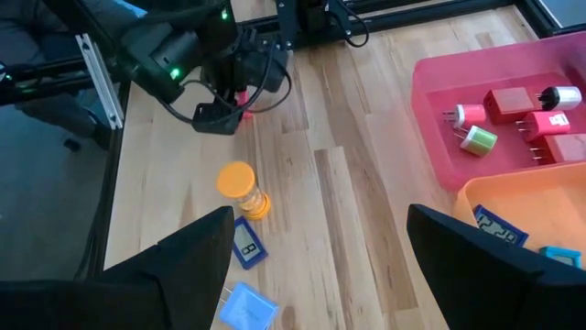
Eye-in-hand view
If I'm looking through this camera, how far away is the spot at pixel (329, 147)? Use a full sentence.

The distance between the lens and the spot at pixel (329, 147) is 449 millimetres.

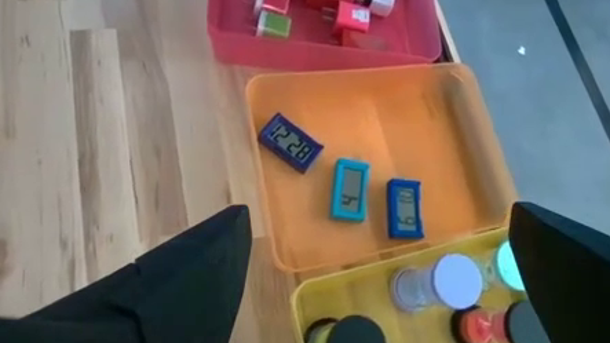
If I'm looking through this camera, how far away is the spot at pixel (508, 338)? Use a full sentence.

The distance between the lens and the spot at pixel (508, 338) is 381 millimetres.

